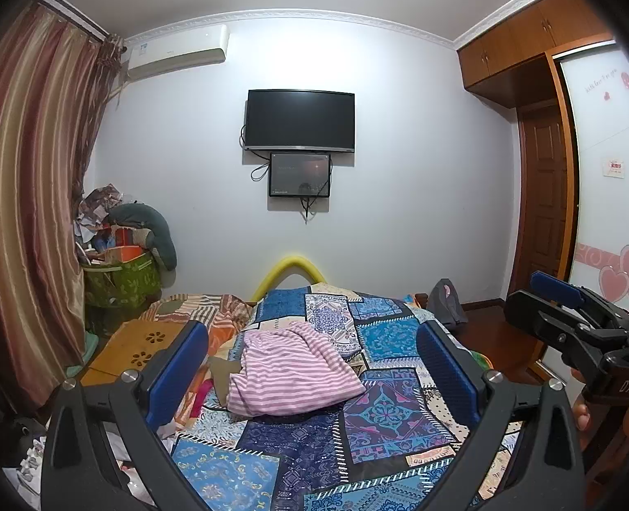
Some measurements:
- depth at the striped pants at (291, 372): 50.6cm
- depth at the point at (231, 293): 175.5cm
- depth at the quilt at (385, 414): 44.4cm
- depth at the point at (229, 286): 174.3cm
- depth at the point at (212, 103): 144.6cm
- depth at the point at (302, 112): 147.7cm
